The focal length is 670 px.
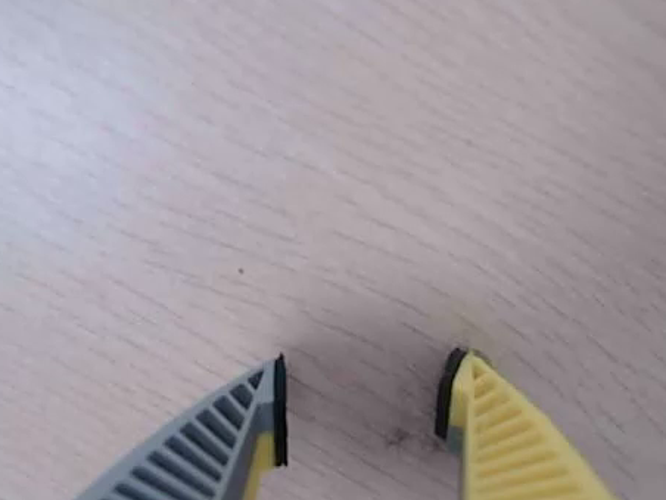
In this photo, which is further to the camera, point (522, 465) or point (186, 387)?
point (186, 387)

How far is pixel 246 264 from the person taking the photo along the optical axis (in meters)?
0.12

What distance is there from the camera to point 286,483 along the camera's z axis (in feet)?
0.43

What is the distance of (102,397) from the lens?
0.414ft

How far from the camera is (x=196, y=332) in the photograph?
122 millimetres

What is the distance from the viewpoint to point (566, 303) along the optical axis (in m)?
0.12

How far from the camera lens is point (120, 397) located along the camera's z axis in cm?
12.6

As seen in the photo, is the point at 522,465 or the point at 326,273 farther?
the point at 326,273

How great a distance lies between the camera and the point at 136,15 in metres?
0.10

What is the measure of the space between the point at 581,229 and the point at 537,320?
0.02m

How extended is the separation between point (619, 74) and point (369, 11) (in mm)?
40

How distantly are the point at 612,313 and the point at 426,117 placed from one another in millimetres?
48

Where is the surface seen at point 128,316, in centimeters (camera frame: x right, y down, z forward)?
(-3.7, 1.2, 12.1)

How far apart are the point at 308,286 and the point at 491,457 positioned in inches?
1.65

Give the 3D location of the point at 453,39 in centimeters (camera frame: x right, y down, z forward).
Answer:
(1.8, -3.2, 10.5)

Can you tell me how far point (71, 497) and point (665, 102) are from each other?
131mm

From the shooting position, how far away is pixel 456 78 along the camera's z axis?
0.352 feet

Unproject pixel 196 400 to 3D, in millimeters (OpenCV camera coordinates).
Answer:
(-26, 29, 126)

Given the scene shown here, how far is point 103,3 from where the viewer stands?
105mm
